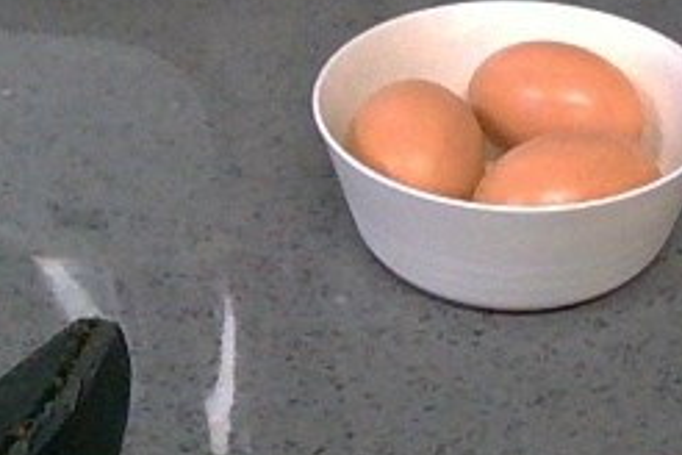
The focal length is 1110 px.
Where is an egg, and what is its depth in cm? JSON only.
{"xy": [569, 165], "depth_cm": 29.7}
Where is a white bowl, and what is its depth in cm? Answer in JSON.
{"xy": [497, 256], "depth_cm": 28.9}
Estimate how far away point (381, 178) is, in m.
0.287
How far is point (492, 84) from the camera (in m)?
0.354
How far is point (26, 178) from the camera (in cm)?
36.7
